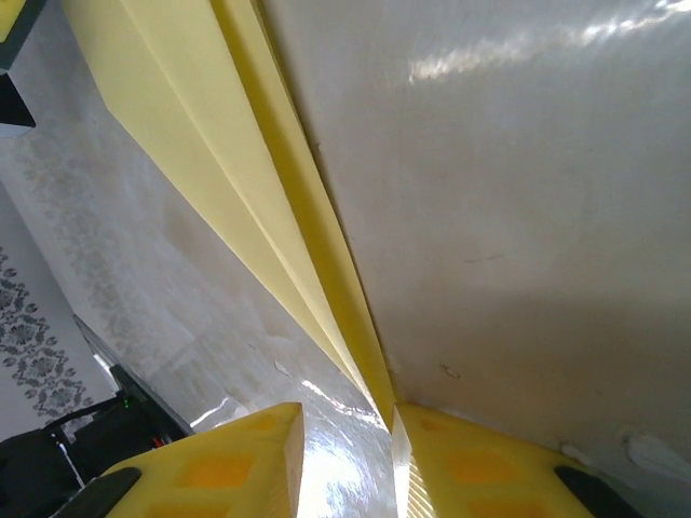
Which has more distance from the camera: pixel (181,163) or pixel (447,134)?
[1] pixel (181,163)
[2] pixel (447,134)
1
Is pixel (153,141) or pixel (571,317) the nearer one?
[1] pixel (571,317)
[2] pixel (153,141)
1
Pixel (225,59) is how far from the camera?
[1] 16.4 cm
[2] 8.0 cm
[3] 33.4 cm
2
the depth at pixel (120,208)?
[1] 18.7 cm
[2] 29.7 cm
1
what is distance of pixel (403,458) to the camera
[1] 7.9 cm
[2] 4.2 cm
1
